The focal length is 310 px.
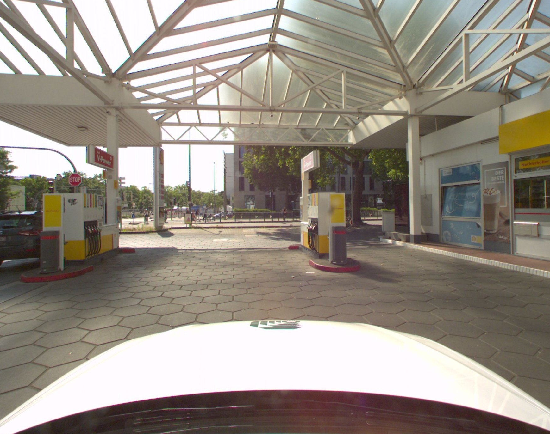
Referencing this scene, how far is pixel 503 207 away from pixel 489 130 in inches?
89.4

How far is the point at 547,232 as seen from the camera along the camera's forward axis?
25.5 feet

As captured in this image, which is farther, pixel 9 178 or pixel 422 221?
pixel 9 178

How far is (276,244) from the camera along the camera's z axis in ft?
43.4

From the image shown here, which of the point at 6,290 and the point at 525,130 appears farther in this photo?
the point at 525,130

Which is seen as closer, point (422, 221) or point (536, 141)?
point (536, 141)

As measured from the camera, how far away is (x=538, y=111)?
25.0 feet

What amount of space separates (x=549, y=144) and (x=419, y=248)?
188 inches

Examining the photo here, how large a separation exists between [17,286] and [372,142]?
15.5m

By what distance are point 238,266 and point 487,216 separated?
7743mm

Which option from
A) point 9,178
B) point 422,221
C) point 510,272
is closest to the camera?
point 510,272

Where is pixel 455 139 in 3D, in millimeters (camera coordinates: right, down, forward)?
(6149, -2606, 10474)

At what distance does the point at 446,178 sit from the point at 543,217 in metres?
3.76

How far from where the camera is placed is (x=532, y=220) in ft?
26.7

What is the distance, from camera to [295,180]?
59.8 meters

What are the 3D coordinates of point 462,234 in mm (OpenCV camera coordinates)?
(6389, 590, 10602)

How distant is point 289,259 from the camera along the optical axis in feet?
29.5

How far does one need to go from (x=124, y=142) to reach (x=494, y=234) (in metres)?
16.0

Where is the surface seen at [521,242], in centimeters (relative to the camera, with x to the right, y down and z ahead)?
(671, 67, 848)

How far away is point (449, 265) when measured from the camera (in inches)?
313

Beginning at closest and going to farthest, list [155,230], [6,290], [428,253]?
[6,290], [428,253], [155,230]

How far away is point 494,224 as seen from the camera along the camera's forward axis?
30.5 ft

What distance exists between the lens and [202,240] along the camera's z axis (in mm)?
15256
